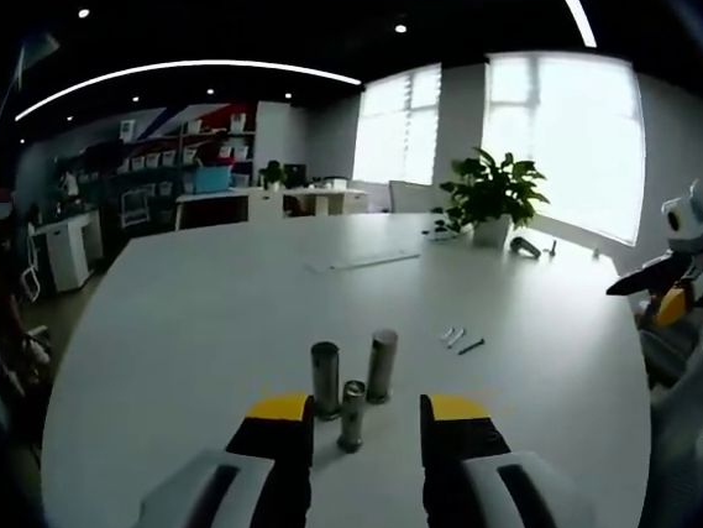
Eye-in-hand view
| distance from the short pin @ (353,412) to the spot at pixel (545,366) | 10.1 inches |
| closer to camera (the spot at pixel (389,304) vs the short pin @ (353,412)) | the short pin @ (353,412) |
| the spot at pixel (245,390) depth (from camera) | 7.8 inches |
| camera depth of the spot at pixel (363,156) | 163.9 inches |
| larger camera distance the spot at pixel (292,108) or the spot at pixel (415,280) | the spot at pixel (292,108) |
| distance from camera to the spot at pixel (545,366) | 9.3 inches |
